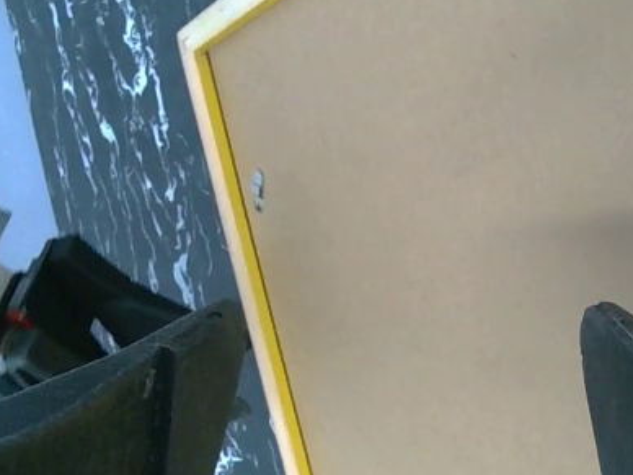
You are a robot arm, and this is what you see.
please estimate depth for the spot at (457, 84)
Give it in inches. 10.6
please estimate depth for the spot at (95, 314)
Give it in inches. 16.6
please estimate depth for the spot at (371, 167)
Give it in inches. 12.6
please estimate depth for the spot at (286, 141)
Give it in inches. 14.6
